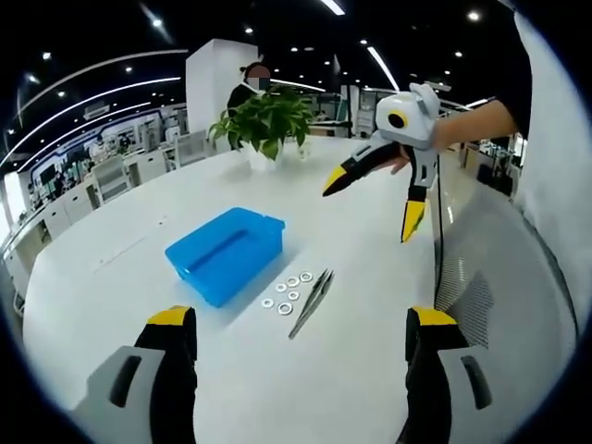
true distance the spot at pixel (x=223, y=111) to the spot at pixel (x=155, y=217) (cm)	48.4
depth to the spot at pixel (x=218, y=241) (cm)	33.4
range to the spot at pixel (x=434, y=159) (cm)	20.2
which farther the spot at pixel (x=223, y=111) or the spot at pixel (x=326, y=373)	spot at pixel (x=223, y=111)
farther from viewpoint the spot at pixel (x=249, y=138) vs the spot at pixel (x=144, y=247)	spot at pixel (x=249, y=138)
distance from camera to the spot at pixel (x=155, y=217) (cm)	44.0
